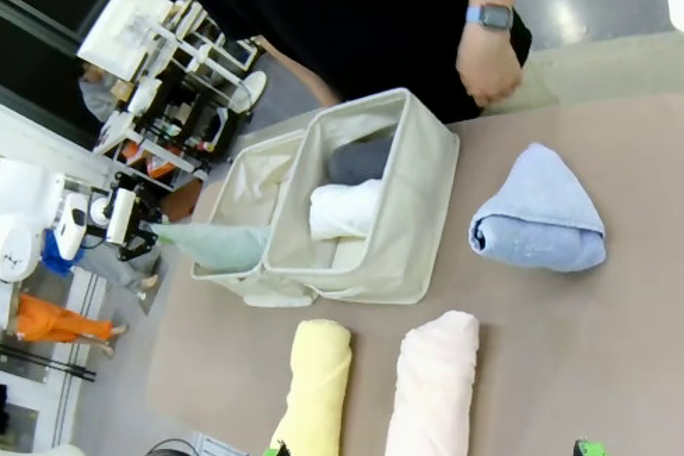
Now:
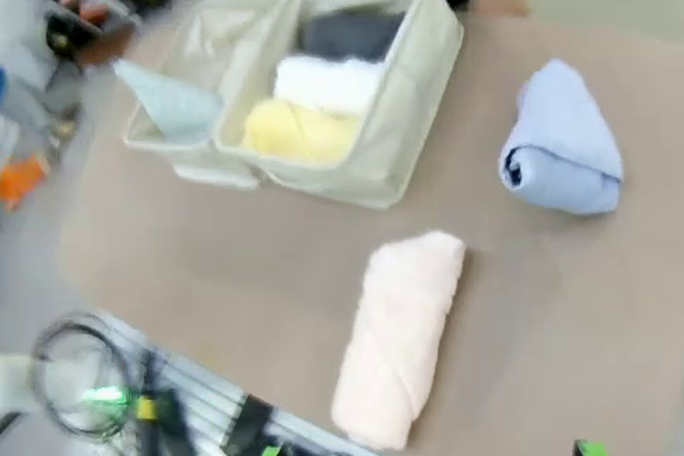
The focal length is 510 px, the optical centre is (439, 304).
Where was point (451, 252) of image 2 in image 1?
[464, 326]
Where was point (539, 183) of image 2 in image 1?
[506, 246]
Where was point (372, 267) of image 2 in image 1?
[402, 351]
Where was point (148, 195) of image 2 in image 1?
[222, 324]
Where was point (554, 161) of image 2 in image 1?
[520, 225]
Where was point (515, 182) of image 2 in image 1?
[481, 247]
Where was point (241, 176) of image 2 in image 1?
[296, 297]
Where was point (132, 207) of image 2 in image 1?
[208, 336]
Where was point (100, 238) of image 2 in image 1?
[183, 366]
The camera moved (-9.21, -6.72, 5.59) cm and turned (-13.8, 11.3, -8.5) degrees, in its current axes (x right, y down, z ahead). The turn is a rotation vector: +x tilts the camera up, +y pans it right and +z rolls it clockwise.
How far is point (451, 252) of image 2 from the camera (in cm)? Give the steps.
In image 1: (464, 326)
Lens distortion: small
With the camera's turn undone = (464, 326) rotated by (13.8, -11.3, 8.5) degrees = (368, 197)
Shift in x = 368 - 451 = -83 px
Pixels from centre = 368 - 439 = -71 px
Depth = (focal length * move right - pixels from centre * move ahead) / shift = (510 * (-9.21) - (-71) * 5.59) / (-83) = (-4697.1 - (-396.89)) / (-83) = -4300.21 / (-83) = 51.8 cm
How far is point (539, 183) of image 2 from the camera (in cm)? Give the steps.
In image 1: (506, 246)
Lens distortion: small
With the camera's turn undone = (506, 246) rotated by (13.8, -11.3, 8.5) degrees = (423, 120)
Shift in x = 423 - 539 = -116 px
Pixels from centre = 423 - 439 = -16 px
Depth = (focal length * move right - pixels from centre * move ahead) / shift = (510 * (-9.21) - (-16) * 5.59) / (-116) = (-4697.1 - (-89.44)) / (-116) = -4607.66 / (-116) = 39.7 cm
